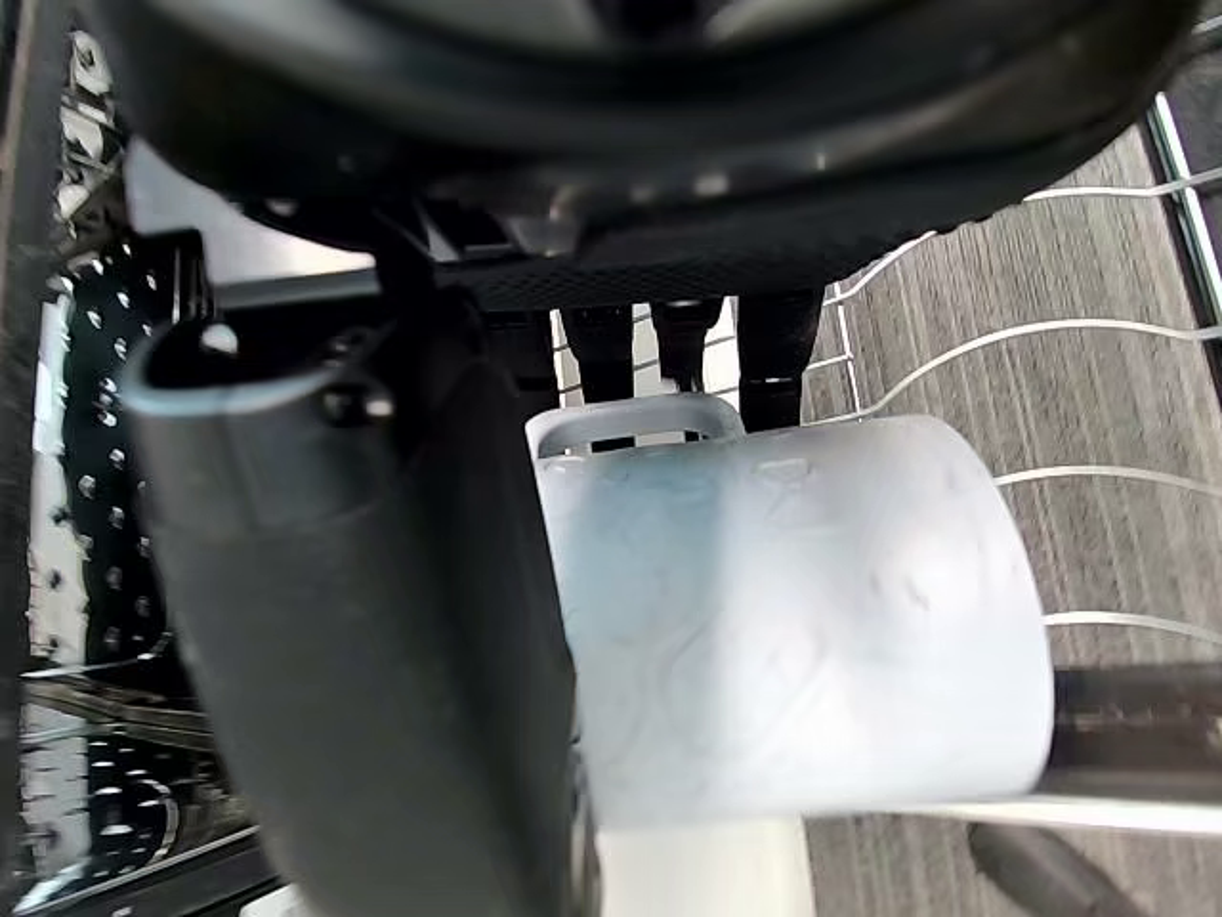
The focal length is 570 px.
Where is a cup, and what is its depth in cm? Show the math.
Position in the image: (802, 610)
Edges: (782, 431), (807, 814)
Span in pixels = sqrt((807 - 782)**2 + (814 - 431)**2) = 384 px
Physical span ~ 5.6 cm
Depth = focal length * physical span / span in pixels = 570 * 5.6 / 384 = 8.3 cm
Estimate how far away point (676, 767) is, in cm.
7.6
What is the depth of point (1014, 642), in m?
0.079
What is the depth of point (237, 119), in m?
0.044
